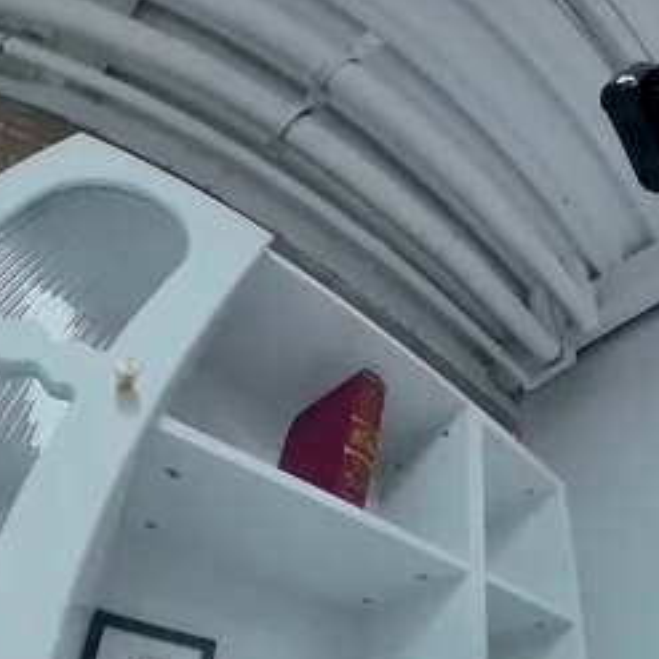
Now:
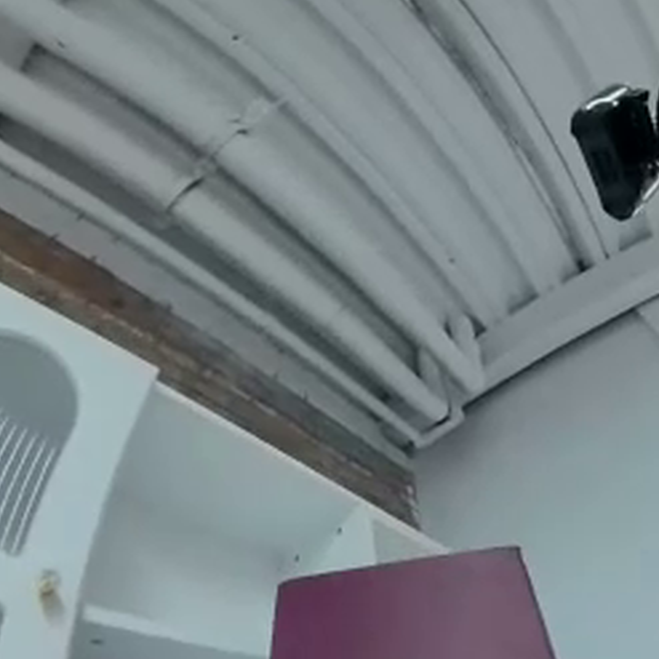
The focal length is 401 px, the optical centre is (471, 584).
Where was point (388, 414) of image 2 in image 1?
[498, 353]
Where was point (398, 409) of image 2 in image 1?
[509, 347]
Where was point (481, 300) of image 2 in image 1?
[595, 243]
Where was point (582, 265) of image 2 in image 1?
out of view
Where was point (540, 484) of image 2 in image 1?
[657, 429]
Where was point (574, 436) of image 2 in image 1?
out of view
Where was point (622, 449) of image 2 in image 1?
out of view
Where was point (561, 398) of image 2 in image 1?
out of view
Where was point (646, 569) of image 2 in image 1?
out of view
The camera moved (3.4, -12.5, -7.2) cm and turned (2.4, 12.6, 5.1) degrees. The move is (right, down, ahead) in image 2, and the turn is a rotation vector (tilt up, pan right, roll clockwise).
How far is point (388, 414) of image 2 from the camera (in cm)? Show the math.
Match in image 1: (498, 353)
Lens distortion: too large to triangulate
Depth ≈ 129.8 cm
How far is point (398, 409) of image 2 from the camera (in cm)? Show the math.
Match in image 1: (509, 347)
Lens distortion: too large to triangulate
Depth ≈ 130.0 cm
